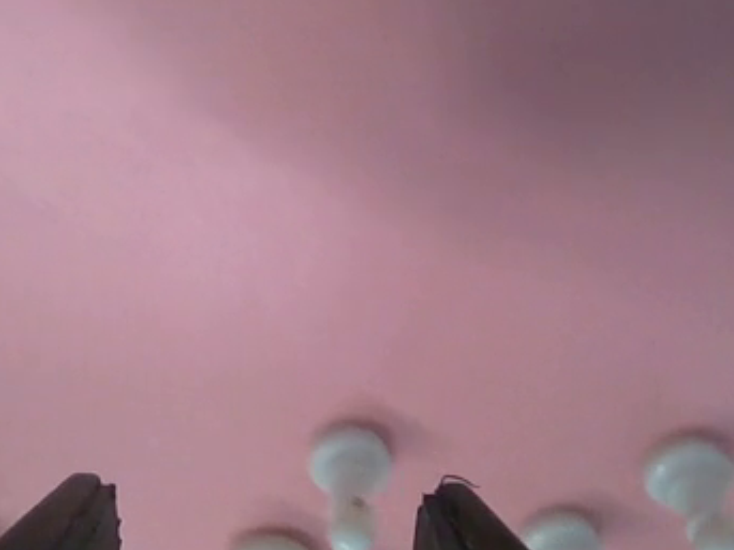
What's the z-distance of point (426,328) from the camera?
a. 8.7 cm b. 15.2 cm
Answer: b
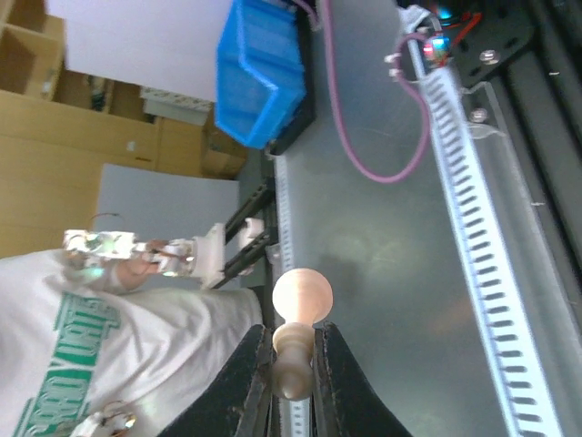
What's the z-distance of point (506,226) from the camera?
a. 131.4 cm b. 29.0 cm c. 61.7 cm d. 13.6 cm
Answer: b
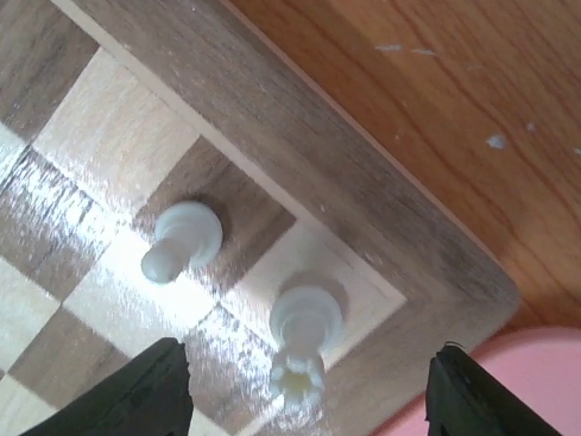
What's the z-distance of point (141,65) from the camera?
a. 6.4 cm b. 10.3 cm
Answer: b
